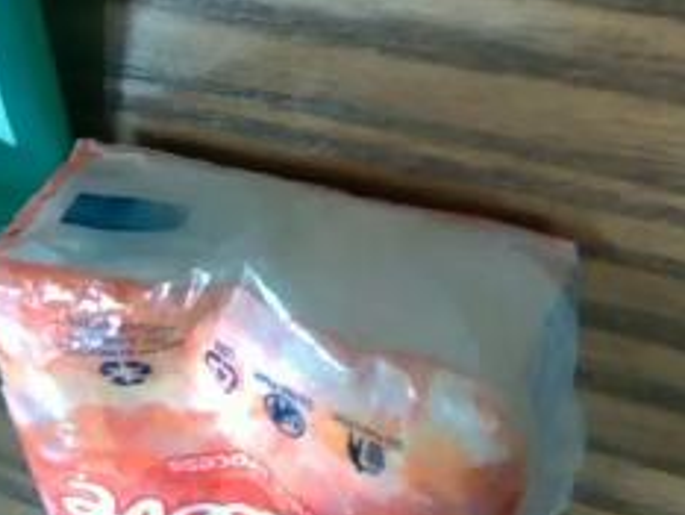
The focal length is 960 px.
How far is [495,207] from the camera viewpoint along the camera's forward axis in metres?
0.09

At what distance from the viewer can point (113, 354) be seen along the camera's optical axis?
8.7cm

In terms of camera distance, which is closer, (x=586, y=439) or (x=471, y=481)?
(x=471, y=481)

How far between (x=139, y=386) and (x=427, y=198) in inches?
1.28

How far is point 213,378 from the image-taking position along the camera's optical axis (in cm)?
8.4

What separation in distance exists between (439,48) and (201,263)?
1.10 inches

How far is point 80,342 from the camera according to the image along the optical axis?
0.285 ft

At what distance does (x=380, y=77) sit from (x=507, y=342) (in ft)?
0.09

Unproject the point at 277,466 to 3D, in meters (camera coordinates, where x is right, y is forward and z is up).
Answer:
(-0.006, 0.084, -0.018)

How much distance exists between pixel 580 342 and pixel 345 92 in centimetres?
3.5

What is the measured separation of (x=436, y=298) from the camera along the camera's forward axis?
0.255 feet

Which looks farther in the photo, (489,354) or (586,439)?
(586,439)

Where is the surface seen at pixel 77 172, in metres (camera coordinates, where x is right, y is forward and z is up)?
(-0.026, 0.096, 0.009)

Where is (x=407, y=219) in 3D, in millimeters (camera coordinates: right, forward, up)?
(6, 87, 3)

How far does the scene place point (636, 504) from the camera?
4.18 inches

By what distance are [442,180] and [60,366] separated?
4.0cm

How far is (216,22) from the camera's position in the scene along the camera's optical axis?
0.09m

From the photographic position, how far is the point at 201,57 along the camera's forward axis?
94mm

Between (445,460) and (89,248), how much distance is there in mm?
37

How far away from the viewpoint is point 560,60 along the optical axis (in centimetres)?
8.0
